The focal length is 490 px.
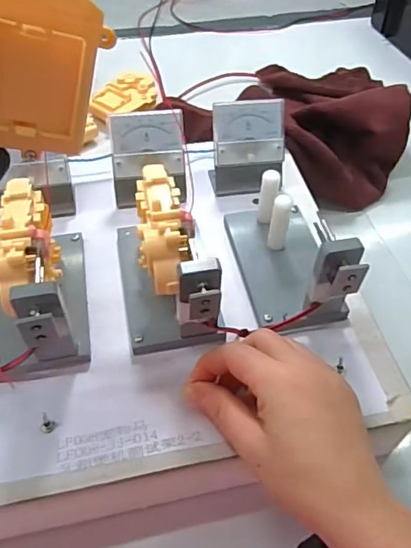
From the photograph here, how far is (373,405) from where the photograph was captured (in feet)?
1.116

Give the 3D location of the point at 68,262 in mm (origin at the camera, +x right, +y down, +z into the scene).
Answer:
(-110, -9, 399)

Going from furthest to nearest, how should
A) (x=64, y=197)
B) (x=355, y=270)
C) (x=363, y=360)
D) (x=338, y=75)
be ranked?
(x=338, y=75) → (x=64, y=197) → (x=363, y=360) → (x=355, y=270)

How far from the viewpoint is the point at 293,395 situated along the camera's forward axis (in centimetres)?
28.4

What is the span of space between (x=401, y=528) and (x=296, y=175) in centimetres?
31.9

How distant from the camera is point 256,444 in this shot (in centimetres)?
28.5

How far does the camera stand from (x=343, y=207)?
1.787 feet

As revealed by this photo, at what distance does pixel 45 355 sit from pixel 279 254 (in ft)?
0.649

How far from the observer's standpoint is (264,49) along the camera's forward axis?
760mm

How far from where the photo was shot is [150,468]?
31.2cm

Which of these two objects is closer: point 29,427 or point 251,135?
point 29,427

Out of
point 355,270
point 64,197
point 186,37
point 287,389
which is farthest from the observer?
point 186,37

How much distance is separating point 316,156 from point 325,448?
33.0cm

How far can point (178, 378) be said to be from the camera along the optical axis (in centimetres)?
34.6

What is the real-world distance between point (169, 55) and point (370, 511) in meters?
0.685

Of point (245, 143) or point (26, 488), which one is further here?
point (245, 143)

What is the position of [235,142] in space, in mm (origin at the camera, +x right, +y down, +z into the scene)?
(27, -118, 438)

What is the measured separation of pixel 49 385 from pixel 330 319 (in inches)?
8.19

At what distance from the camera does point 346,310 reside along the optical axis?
1.243ft

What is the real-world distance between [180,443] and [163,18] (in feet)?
2.435

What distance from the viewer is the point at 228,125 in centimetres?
43.3

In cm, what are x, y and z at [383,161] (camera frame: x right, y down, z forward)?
(20.3, -12.9, 56.0)

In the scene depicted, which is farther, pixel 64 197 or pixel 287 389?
pixel 64 197
